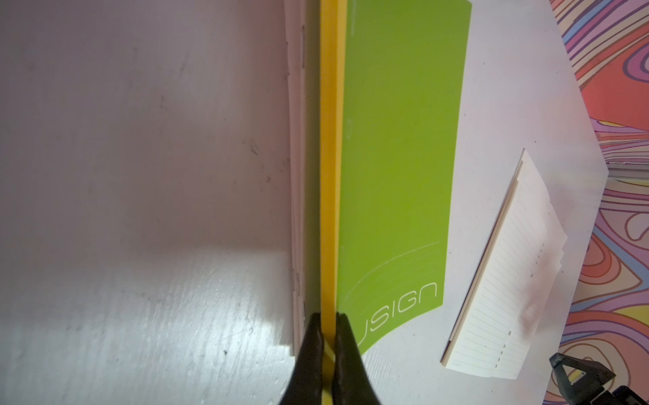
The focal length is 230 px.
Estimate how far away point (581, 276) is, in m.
0.631
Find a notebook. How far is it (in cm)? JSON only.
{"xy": [499, 318], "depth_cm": 30.6}
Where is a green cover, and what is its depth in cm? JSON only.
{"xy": [406, 37], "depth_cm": 12.2}
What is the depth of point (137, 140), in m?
0.083
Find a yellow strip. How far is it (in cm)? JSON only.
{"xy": [332, 201], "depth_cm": 6.8}
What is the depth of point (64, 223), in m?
0.076
